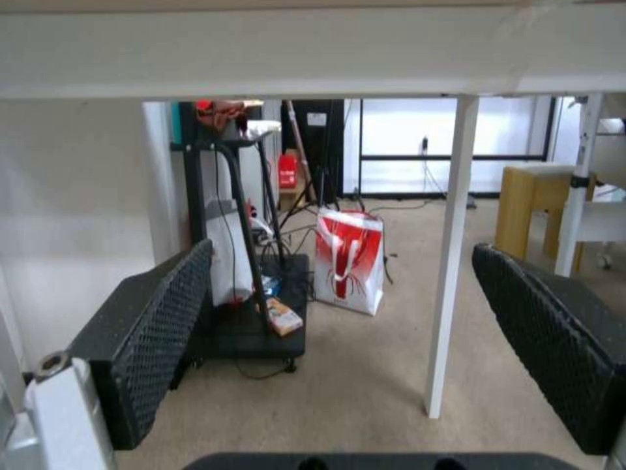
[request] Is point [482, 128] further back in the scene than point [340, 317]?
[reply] Yes
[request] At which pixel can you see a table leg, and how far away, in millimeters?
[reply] [448, 256], 773 millimetres
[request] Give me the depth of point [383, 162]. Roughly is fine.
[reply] Approx. 2936 millimetres
